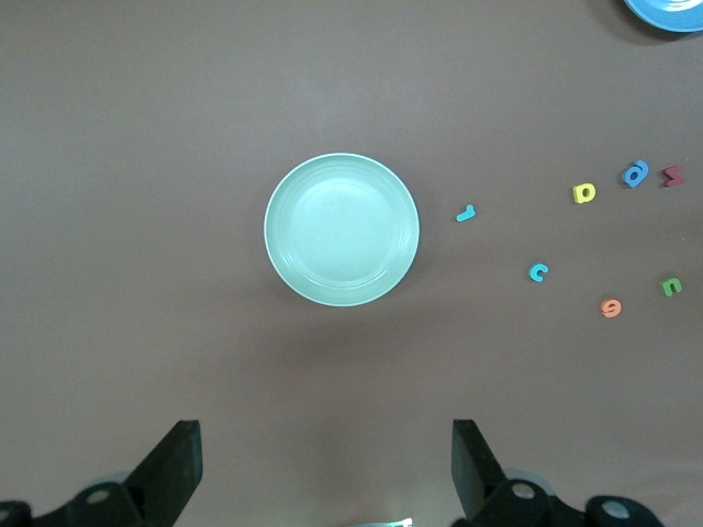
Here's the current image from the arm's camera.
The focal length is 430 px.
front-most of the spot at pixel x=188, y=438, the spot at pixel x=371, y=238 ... The spot at pixel x=188, y=438
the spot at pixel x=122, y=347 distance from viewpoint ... 60 centimetres
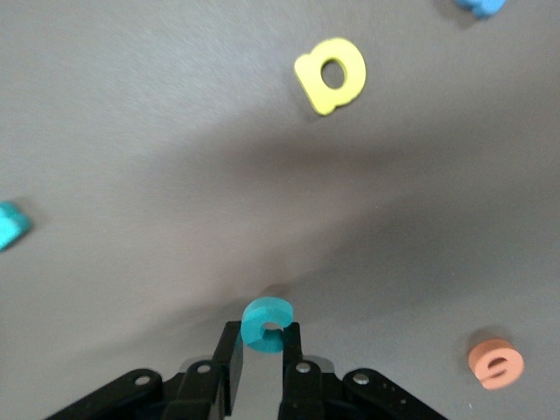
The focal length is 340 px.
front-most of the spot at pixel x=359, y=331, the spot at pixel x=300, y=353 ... The spot at pixel x=300, y=353
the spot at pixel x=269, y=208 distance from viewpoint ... 15 centimetres
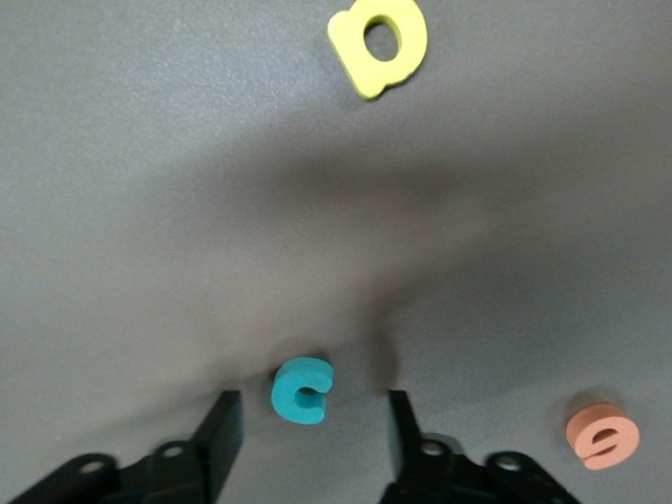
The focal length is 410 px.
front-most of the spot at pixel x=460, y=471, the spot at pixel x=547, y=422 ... The spot at pixel x=460, y=471
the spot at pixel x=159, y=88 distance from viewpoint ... 12 centimetres
